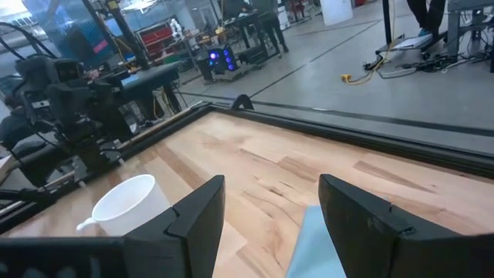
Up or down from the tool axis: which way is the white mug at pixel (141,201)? Move the gripper down.
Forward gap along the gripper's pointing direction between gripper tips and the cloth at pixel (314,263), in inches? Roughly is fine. It's 4 inches.
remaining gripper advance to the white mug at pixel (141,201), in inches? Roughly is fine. 6 inches or so.
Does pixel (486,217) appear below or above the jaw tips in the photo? In the photo, pixel (486,217) is below the jaw tips.
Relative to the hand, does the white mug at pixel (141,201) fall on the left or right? Looks like left.
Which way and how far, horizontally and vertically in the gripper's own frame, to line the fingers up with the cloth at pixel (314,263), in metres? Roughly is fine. Move 0.05 metres to the right and 0.14 metres down.
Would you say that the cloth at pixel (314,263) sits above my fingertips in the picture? No.
